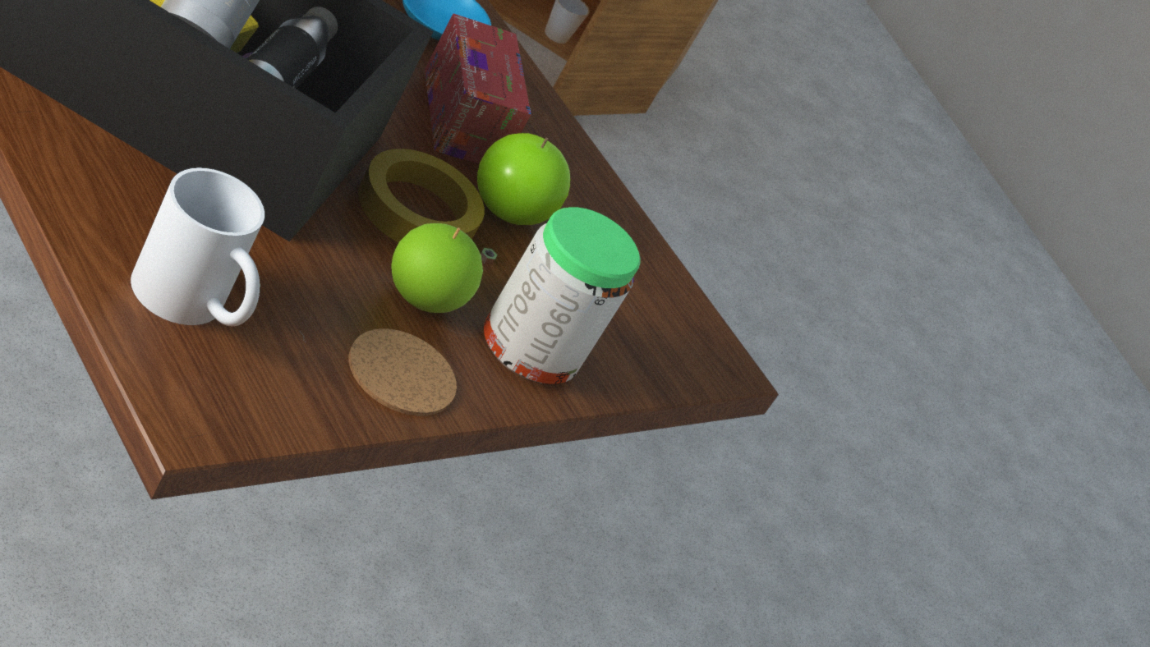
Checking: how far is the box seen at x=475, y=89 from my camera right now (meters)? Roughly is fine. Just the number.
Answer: 1.7
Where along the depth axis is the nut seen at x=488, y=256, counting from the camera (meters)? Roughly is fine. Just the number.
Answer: 1.7
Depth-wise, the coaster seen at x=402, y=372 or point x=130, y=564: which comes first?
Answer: coaster seen at x=402, y=372
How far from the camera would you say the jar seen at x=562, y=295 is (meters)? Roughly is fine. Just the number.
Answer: 1.5
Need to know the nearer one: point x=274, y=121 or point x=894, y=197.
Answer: point x=274, y=121
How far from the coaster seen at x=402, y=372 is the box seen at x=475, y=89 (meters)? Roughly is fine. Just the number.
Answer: 0.3
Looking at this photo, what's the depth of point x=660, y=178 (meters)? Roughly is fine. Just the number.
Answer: 3.6
